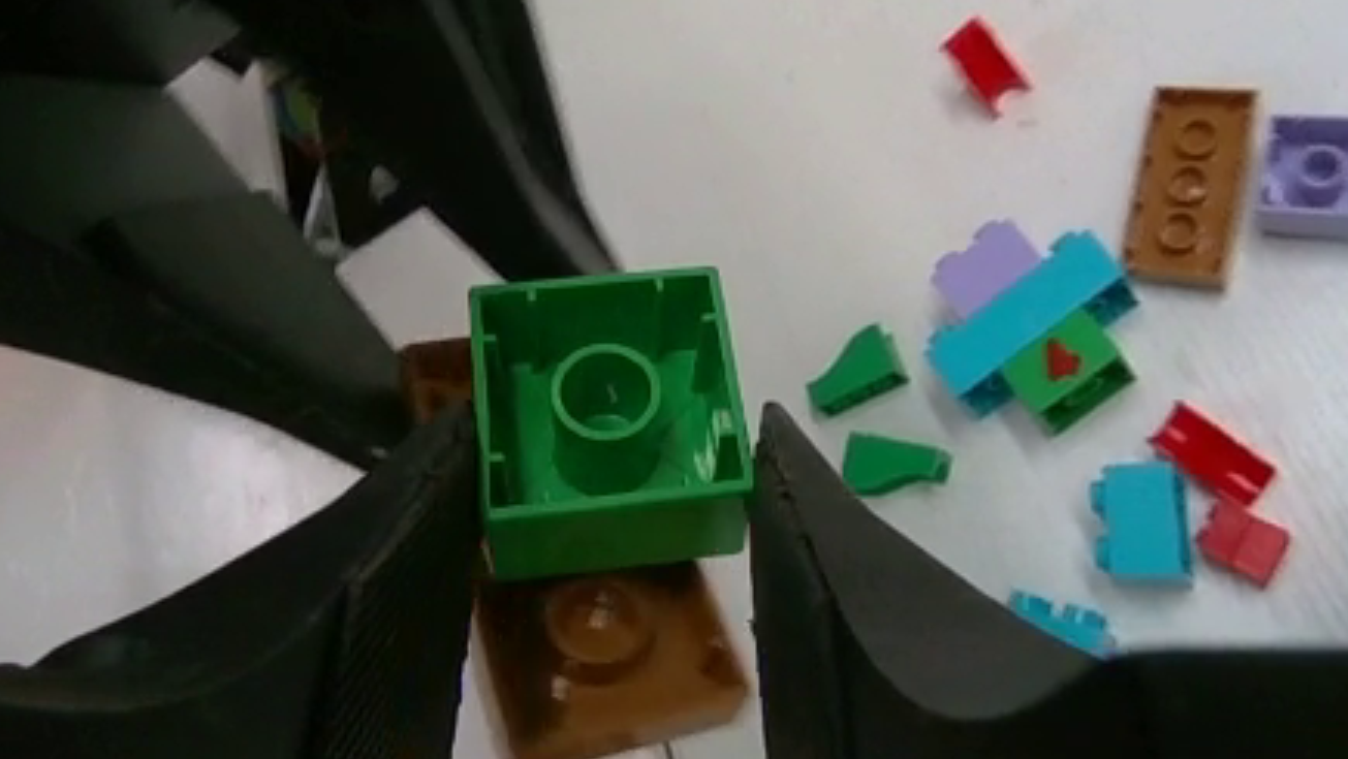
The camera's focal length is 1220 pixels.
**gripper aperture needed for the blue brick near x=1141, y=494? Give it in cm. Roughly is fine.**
About 2 cm, judging by the image.

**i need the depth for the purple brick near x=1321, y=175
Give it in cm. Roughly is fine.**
Roughly 37 cm from the viewpoint.

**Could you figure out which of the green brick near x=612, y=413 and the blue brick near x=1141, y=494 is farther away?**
the blue brick

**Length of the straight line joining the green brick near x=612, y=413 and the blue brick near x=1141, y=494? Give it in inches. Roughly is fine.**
10 in

